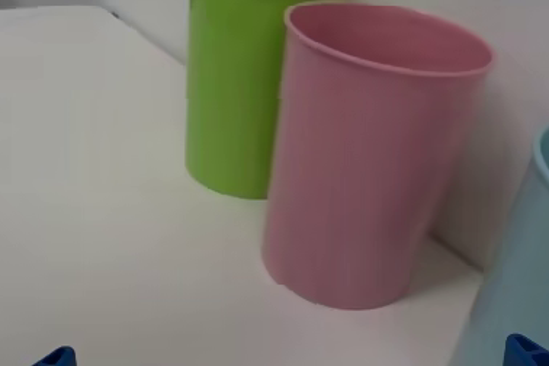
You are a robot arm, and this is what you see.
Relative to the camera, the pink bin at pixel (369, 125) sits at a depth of 15.7 inches.
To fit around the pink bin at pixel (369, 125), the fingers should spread 5.5 inches.
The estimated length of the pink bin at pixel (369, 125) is 10.4 inches.
